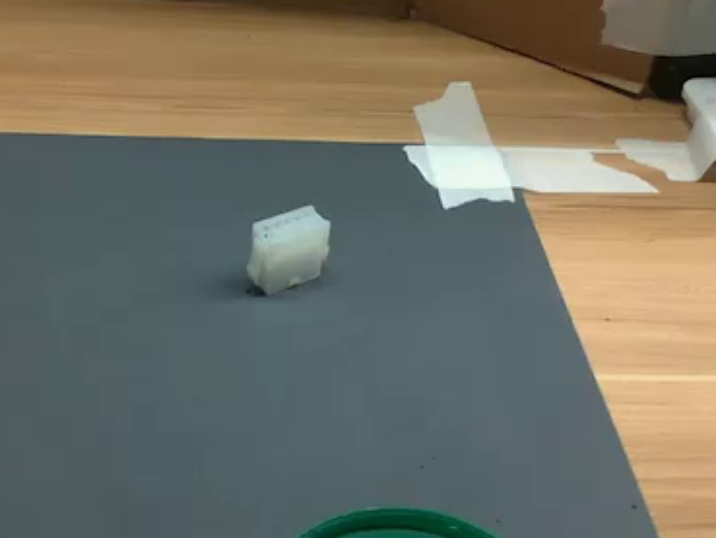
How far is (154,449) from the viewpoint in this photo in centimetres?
34.8

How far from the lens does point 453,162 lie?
0.486 m

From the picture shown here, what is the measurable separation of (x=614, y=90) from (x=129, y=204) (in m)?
0.239

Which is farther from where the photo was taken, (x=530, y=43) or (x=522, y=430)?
(x=530, y=43)

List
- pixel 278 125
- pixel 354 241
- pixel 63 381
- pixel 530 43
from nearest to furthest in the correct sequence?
pixel 63 381 < pixel 354 241 < pixel 278 125 < pixel 530 43

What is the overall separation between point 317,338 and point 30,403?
9.5 centimetres

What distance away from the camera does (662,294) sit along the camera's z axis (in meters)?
0.435

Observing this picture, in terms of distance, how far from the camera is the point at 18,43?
0.524m

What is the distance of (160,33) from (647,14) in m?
0.221

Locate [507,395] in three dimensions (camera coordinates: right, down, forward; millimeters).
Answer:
(47, 40, 383)

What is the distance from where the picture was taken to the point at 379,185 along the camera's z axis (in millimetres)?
466

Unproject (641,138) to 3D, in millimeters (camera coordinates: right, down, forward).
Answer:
(122, -57, 518)

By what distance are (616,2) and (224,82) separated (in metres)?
0.178

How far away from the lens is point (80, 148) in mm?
463

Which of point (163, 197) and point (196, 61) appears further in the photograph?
point (196, 61)

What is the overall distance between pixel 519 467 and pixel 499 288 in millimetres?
83

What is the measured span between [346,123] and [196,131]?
6.5 centimetres

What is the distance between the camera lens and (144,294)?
400mm

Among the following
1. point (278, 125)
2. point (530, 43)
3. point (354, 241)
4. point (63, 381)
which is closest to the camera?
point (63, 381)

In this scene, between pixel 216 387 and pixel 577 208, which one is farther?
pixel 577 208

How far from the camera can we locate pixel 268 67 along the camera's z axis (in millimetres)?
532

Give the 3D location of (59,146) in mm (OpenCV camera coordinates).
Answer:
(-119, -49, 463)

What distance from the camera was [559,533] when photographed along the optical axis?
343 millimetres
